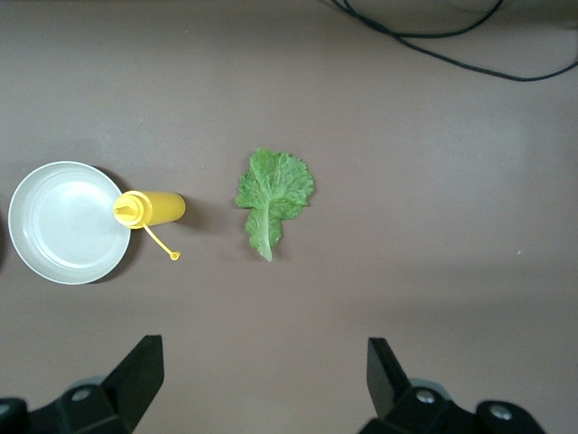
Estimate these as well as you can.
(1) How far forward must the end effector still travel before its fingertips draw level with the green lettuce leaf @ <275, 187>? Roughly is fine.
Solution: The forward distance from the fingertips along the tool axis to the green lettuce leaf @ <275, 187> is 16 inches.
